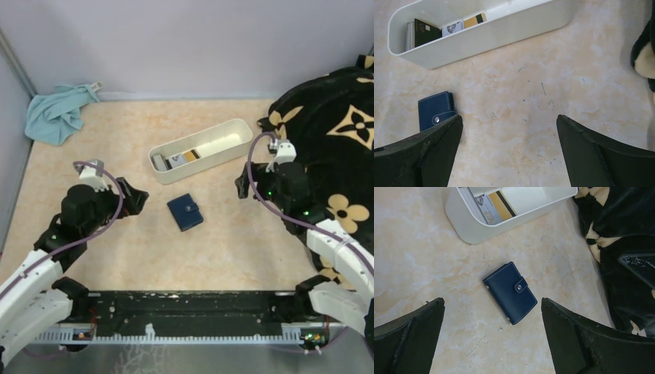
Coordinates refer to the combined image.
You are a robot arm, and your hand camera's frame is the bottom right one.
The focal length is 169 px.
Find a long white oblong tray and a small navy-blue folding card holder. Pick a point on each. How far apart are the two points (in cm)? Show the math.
Long white oblong tray: pixel (472, 226), depth ≈ 26.7 cm
Small navy-blue folding card holder: pixel (510, 292), depth ≈ 32.5 cm
Gap in the image plane ≈ 12.8 cm
Depth gap = 32.5 - 26.7 = 5.8 cm
Distance = √(gap in the image plane² + depth gap²) = √(12.8² + 5.8²) = 14.1 cm
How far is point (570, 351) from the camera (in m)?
0.093
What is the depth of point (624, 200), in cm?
44.5
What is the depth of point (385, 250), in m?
0.254
